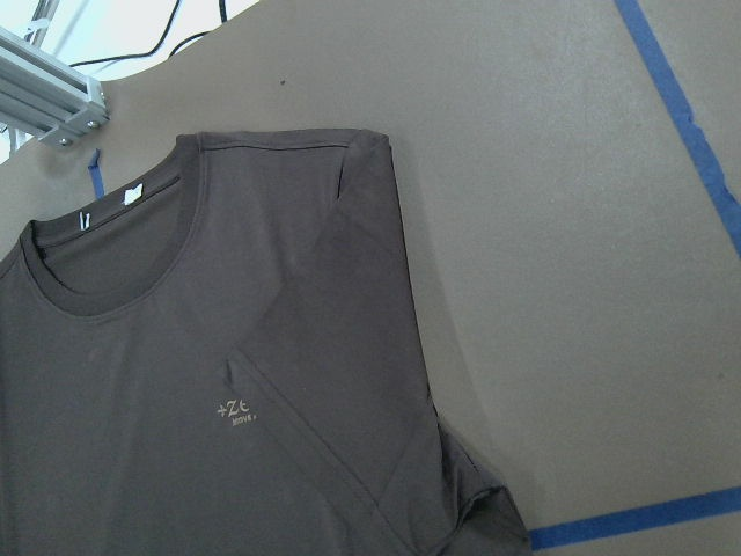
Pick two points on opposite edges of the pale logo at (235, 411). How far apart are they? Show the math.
Actual size ≈ 1.9 cm
Edges: (226, 402), (246, 422)
Size in the image = √((246 − 226)² + (422 − 402)²) = 28 px
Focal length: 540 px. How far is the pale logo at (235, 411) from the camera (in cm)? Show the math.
Distance = focal length × actual size / size in the image = 540 × 1.9 / 28 = 36.6 cm
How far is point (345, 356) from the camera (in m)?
0.326
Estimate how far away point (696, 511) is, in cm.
24.5
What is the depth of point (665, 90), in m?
0.284
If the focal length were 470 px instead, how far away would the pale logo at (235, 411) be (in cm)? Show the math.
Distance = focal length × actual size / size in the image = 470 × 1.9 / 28 = 31.9 cm
